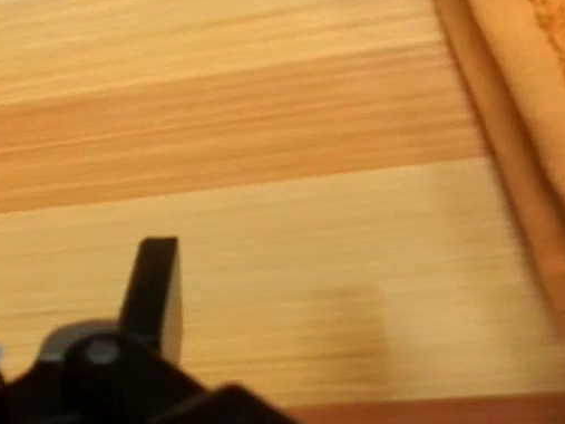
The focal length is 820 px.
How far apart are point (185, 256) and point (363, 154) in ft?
0.19

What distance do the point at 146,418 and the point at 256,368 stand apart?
0.13 meters

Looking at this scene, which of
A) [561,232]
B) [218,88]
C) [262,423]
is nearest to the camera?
[262,423]

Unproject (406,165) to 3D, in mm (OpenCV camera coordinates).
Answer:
(32, -12, 211)

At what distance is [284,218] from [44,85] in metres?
0.08

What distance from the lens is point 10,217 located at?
236 millimetres

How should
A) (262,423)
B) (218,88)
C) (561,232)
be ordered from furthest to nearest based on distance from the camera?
1. (218,88)
2. (561,232)
3. (262,423)

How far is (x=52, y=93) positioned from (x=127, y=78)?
0.076 feet

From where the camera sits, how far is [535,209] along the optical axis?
0.639ft

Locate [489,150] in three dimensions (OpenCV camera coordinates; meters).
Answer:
(0.052, -0.016, 0.207)

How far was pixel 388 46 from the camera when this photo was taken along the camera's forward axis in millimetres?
211

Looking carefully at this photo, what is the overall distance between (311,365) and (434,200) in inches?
2.15

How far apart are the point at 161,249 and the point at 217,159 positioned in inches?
3.20

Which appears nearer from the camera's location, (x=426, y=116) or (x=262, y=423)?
(x=262, y=423)

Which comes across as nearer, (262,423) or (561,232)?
(262,423)

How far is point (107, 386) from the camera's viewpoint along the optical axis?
106mm

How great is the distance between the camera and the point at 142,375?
10.8 cm

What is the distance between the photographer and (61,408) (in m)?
0.11

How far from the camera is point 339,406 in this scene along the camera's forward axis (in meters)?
0.22

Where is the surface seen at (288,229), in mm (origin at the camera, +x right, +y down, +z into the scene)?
(1, 5, 219)

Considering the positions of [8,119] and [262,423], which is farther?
[8,119]

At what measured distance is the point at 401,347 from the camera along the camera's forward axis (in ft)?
0.70

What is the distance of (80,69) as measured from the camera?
23.0 centimetres
